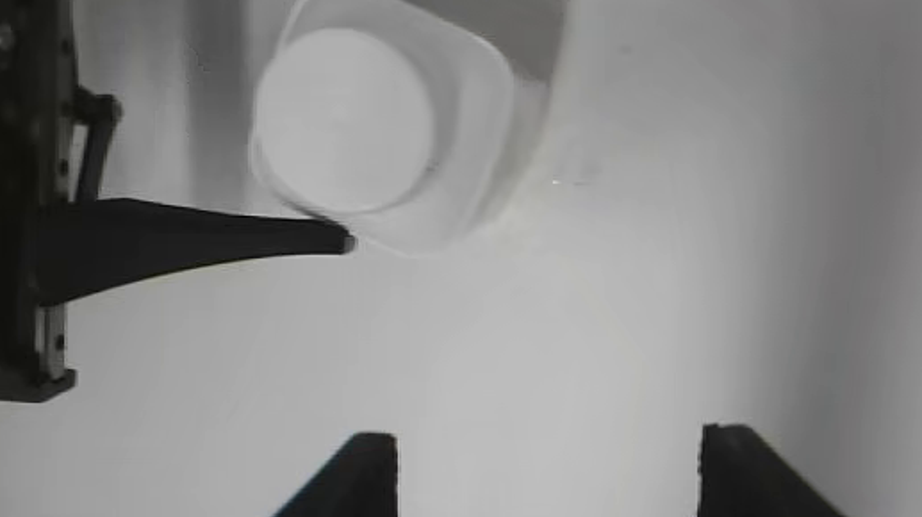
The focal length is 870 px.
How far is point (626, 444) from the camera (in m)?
0.32
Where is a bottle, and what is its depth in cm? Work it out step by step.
Position in the image: (475, 113)
Endpoints: (267, 66), (498, 174)
Span in pixels = sqrt((498 - 267)^2 + (174 - 66)^2) = 255 px
True span: about 5.7 cm
Distance from the camera = focal length * true span / span in pixels = 870 * 5.7 / 255 = 19.4 cm
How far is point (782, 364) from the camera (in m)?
0.31
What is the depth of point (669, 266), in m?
0.31
